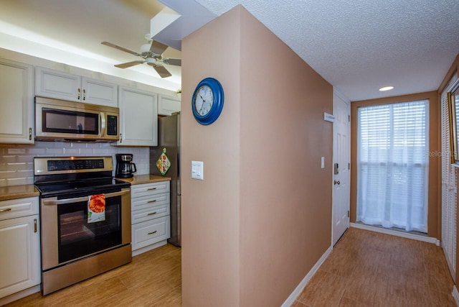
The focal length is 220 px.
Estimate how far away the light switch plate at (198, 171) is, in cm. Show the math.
Endpoints: (197, 161), (197, 179)
True size ≈ 12.7 cm
Apparent size = 179 − 161 = 18 px
Distance = focal length × true size ÷ apparent size = 220 × 12.7 ÷ 18 = 155.2 cm
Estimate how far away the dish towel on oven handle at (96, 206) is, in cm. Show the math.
Endpoints: (96, 194), (96, 222)
True size ≈ 28.2 cm
Apparent size = 222 − 194 = 28 px
Distance = focal length × true size ÷ apparent size = 220 × 28.2 ÷ 28 = 221.6 cm
